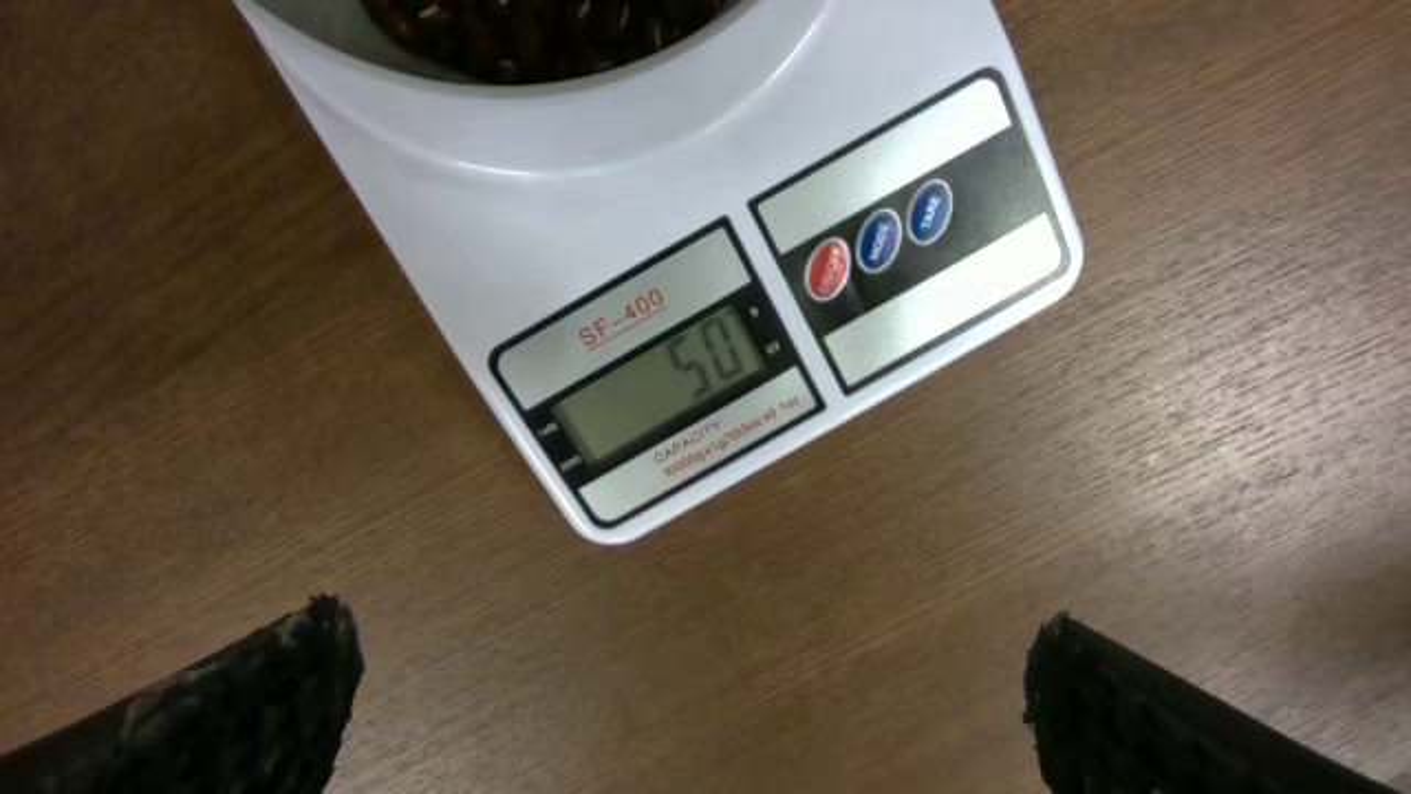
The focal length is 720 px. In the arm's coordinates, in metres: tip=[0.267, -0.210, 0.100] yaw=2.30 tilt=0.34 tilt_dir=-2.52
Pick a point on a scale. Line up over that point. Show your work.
Scale: pixel (929, 298)
Going straight down, the gripper lands at: (689, 486)
Gap right in the image ≈ 0.060 m
Gap up in the image ≈ 0.049 m
Image right, in the arm's axes = (cos(yaw), sin(yaw)) = (cos(2.30), sin(2.30)) = (-0.666, 0.746)
Image up, in the arm's axes = (-sin(yaw), cos(yaw)) = (-0.746, -0.666)
Move = gap right × image right + gap up × image up = 0.060 × (-0.666, 0.746) + 0.049 × (-0.746, -0.666) = (-0.077, 0.012) m
New position = tip + move = (0.267, -0.210) + (-0.077, 0.012) = (0.190, -0.198) m
Distance to move = √((-0.077)² + 0.012²) = 0.078 m
Lined up before moving (within 0.02 m)? 0.078 ≥ 0.02, so no
